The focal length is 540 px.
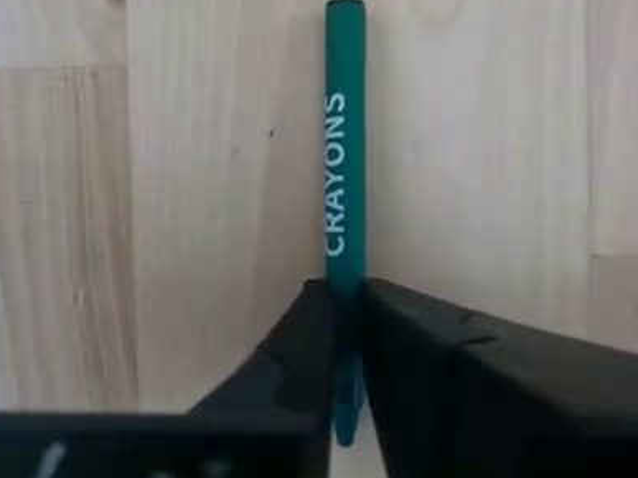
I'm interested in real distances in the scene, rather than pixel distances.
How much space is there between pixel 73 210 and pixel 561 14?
0.087 metres

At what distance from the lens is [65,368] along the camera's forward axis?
0.295 ft

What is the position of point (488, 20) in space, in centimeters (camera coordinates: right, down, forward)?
(2.8, -3.6, 8.8)

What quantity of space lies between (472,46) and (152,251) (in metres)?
0.063

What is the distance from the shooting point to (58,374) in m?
0.090

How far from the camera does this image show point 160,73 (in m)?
0.086

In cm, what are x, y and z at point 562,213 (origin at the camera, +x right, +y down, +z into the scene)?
(4.1, -0.4, 9.1)

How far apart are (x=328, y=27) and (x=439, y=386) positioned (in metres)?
0.057

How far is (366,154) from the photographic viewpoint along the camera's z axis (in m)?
0.089

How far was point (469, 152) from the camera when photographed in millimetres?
89

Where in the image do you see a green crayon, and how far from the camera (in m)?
(338,142), 0.086 m

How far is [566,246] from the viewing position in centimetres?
9.1

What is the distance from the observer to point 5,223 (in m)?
0.088

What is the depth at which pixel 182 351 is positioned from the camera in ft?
0.297

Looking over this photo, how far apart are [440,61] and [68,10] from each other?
0.204ft
